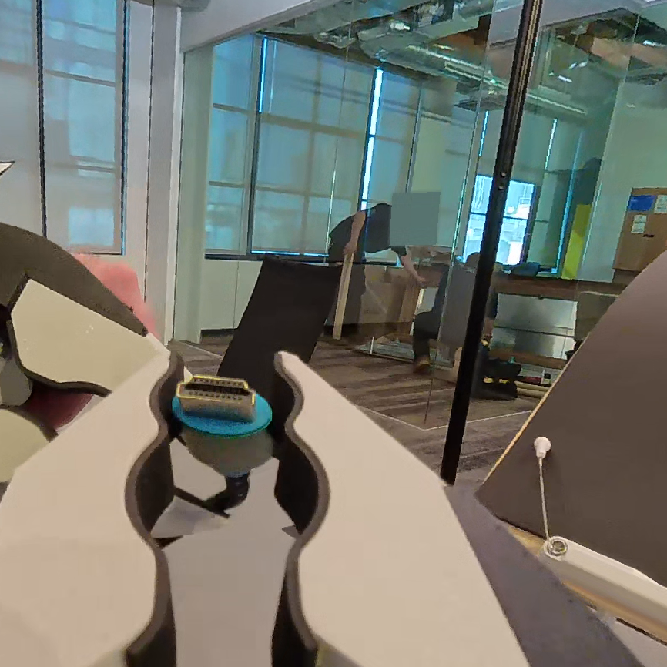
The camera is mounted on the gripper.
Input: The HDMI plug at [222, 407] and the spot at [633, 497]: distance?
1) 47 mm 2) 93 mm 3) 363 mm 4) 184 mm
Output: 3)
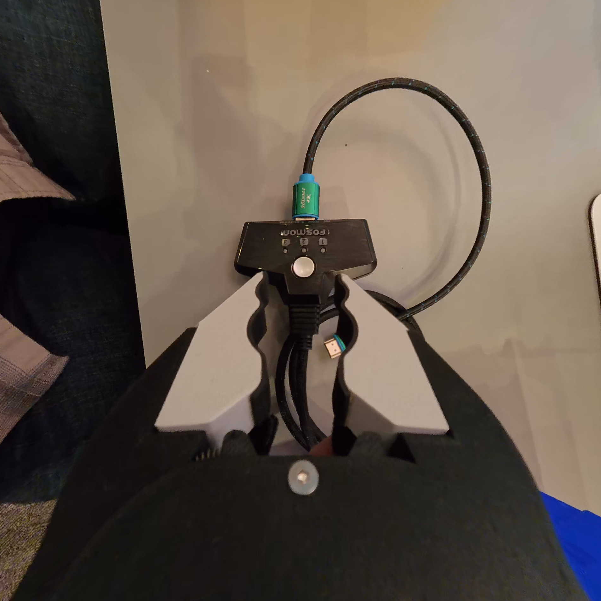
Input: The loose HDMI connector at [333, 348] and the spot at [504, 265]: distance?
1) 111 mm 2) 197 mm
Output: 2)
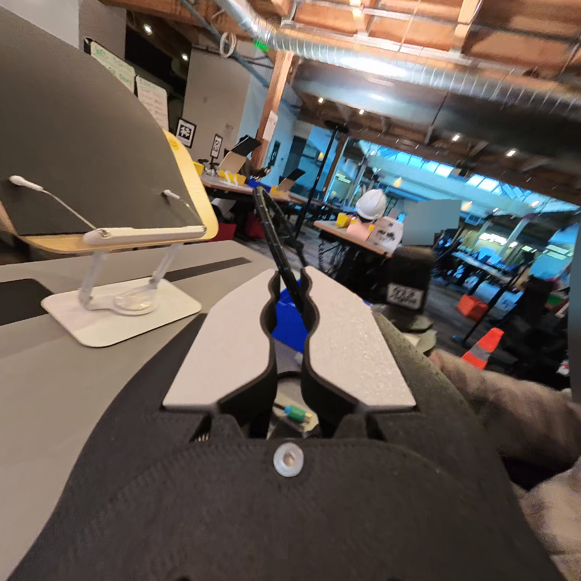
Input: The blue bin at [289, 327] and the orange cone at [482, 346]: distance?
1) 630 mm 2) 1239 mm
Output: 2)
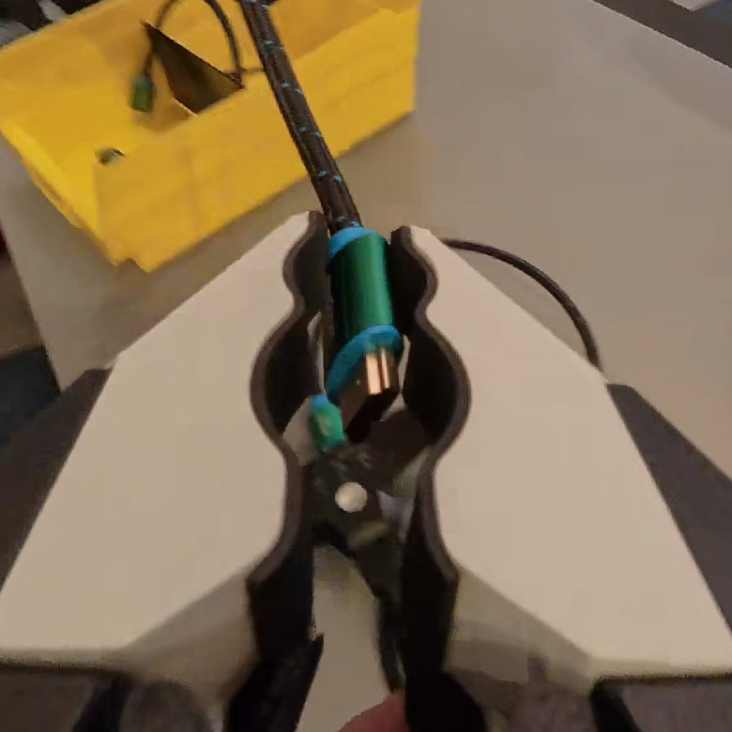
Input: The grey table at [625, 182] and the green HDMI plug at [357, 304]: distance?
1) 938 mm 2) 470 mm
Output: 2)
